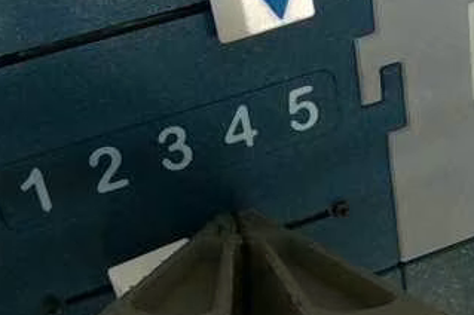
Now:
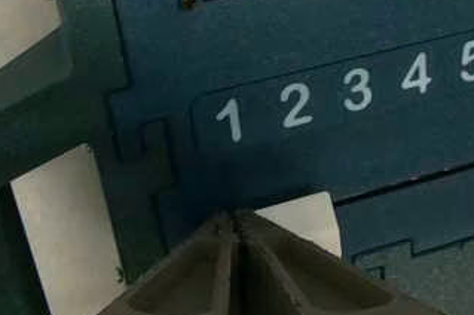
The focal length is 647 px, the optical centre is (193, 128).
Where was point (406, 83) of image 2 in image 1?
[230, 138]
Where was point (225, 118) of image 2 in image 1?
[30, 188]
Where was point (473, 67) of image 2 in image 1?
[303, 116]
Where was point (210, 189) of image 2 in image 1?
[26, 262]
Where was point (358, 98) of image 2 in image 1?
[177, 158]
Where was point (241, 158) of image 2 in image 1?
[55, 227]
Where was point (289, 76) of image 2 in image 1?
[94, 140]
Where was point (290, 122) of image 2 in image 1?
[104, 187]
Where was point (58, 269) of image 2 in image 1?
out of view
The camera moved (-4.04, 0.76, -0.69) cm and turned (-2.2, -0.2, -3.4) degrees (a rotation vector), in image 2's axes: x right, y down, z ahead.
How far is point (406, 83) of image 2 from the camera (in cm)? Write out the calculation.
In image 1: (230, 138)
Lens distortion: small
With the camera's turn undone = (230, 138) rotated by (2.2, 0.2, 3.4) degrees = (232, 115)
Shift in x = 232 - 406 = -174 px
Pixels from centre = 232 - 193 = 39 px
Depth = (focal length · move right - pixels from centre · move ahead) / shift = (647 · (-4.04) - 39 · (-0.69)) / (-174) = (-2613.88 - (-26.91)) / (-174) = -2586.97 / (-174) = 14.9 cm
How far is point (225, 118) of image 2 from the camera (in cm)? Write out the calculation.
In image 1: (30, 188)
Lens distortion: small
With the camera's turn undone = (30, 188) rotated by (2.2, 0.2, 3.4) degrees = (30, 153)
Shift in x = 30 - 225 = -195 px
Pixels from centre = 30 - 193 = -163 px
Depth = (focal length · move right - pixels from centre · move ahead) / shift = (647 · (-4.04) - (-163) · (-0.69)) / (-195) = (-2613.88 - 112.47) / (-195) = -2726.35 / (-195) = 14.0 cm
